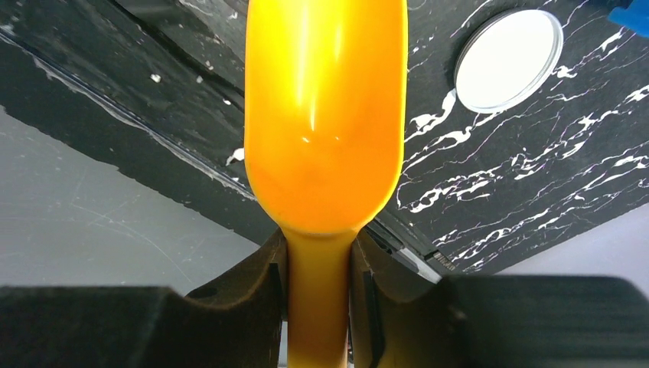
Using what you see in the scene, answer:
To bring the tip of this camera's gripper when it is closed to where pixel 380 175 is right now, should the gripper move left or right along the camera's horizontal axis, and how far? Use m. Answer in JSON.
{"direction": "right", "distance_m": 0.023}

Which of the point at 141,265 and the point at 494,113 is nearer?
the point at 494,113

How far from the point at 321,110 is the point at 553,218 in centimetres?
47.0

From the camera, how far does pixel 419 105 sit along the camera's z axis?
292 millimetres

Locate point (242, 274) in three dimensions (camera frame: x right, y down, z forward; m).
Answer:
(-0.022, 0.023, 0.087)

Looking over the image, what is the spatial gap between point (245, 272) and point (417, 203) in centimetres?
32.7

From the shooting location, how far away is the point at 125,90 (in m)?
0.243

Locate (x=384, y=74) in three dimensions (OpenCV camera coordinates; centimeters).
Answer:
(2.3, -4.3, 12.6)

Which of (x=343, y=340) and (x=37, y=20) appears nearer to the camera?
(x=343, y=340)

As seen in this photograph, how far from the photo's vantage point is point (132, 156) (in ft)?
0.911

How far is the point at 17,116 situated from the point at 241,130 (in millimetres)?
159

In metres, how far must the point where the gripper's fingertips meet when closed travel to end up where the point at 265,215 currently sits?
0.218

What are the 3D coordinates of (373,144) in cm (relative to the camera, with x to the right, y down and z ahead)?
(1.9, -1.7, 12.8)

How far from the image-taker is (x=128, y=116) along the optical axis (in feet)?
0.831

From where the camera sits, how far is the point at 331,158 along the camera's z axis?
0.134 metres

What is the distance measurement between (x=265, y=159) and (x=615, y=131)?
1.355 feet

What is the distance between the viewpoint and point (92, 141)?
262mm

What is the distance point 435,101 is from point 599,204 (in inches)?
13.61

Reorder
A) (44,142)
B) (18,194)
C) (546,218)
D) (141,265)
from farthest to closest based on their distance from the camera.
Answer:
(546,218) → (141,265) → (18,194) → (44,142)

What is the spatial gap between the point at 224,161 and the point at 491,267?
462 mm

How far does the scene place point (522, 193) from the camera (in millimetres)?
410

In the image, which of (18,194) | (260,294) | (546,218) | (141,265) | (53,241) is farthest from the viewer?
(546,218)

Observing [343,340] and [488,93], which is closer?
[343,340]

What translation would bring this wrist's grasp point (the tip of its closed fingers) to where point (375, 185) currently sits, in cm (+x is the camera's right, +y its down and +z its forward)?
(2.1, -2.0, -2.6)

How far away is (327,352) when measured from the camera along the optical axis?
11.9 centimetres

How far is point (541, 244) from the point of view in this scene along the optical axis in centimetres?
51.2

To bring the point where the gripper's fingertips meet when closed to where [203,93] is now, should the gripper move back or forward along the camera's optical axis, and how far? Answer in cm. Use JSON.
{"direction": "forward", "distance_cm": 10.6}
